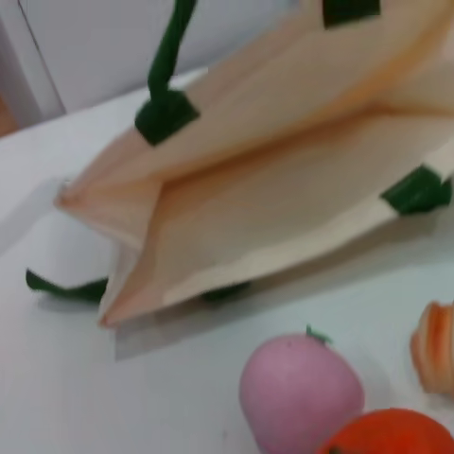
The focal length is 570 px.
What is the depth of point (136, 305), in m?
0.413
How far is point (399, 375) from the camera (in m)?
0.341
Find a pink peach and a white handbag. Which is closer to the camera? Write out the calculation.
Pink peach: at (299, 392), depth ≈ 28.7 cm
White handbag: at (288, 189), depth ≈ 46.8 cm
Depths: 28.7 < 46.8
Answer: pink peach
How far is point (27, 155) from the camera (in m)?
0.710
